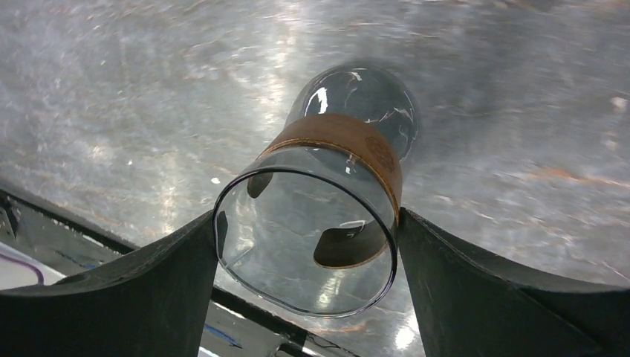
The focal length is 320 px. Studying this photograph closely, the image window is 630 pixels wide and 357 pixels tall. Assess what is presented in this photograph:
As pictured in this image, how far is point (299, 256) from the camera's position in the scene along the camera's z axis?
0.487 feet

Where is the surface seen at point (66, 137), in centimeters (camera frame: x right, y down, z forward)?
(-25.9, -4.4, 33.2)

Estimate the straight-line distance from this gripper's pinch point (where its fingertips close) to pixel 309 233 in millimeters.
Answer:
8

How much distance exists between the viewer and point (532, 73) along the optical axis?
180 millimetres

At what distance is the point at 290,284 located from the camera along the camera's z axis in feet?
0.477

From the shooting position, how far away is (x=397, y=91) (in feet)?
0.678

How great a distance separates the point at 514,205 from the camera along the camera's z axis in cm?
22.0

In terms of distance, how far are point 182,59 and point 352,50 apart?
132 mm

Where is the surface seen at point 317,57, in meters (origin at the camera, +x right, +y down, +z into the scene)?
(0.003, -0.081, 0.213)

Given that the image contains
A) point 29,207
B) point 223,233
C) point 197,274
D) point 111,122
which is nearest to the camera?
point 197,274

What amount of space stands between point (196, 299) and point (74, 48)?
27.4 centimetres

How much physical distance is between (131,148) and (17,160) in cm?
19.2

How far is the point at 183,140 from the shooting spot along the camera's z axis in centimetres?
28.4

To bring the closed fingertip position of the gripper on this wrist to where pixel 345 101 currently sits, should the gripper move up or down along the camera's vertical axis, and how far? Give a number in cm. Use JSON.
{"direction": "up", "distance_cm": 7.0}

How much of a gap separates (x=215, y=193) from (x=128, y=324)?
23.7 cm

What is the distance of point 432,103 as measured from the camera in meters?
0.205

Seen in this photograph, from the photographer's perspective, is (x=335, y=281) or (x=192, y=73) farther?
(x=192, y=73)

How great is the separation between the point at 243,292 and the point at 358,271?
0.874 ft

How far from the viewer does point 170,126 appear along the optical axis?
11.06 inches

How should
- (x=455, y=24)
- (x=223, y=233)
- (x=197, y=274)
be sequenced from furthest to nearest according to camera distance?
(x=455, y=24)
(x=223, y=233)
(x=197, y=274)

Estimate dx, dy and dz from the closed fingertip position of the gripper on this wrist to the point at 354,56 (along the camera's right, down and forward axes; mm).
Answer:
(28, -96, 56)

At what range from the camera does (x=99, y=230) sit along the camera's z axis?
40.4 cm

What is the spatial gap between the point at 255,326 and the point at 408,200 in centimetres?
26.6

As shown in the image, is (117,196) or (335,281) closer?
(335,281)

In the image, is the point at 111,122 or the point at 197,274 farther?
the point at 111,122

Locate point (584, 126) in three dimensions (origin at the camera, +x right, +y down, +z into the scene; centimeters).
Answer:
(15.8, -3.1, 18.5)

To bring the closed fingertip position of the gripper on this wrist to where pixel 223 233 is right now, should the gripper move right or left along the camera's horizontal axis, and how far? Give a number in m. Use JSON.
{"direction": "left", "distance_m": 0.037}
